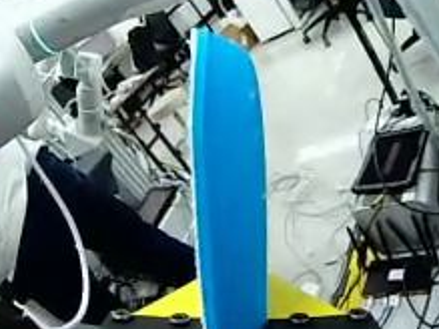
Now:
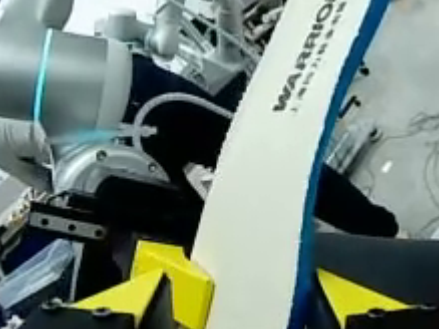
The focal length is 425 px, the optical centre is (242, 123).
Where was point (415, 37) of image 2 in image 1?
[265, 95]
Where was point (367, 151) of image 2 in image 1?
hidden
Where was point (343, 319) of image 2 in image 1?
on the gripper
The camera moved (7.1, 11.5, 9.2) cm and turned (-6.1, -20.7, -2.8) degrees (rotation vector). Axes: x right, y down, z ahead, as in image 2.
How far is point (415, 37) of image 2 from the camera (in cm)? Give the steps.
In image 1: (265, 95)
Lens distortion: too large to triangulate
Estimated depth: about 284.9 cm
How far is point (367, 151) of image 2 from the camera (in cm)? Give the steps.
In image 1: hidden, so can't triangulate
Estimated depth: about 204.6 cm
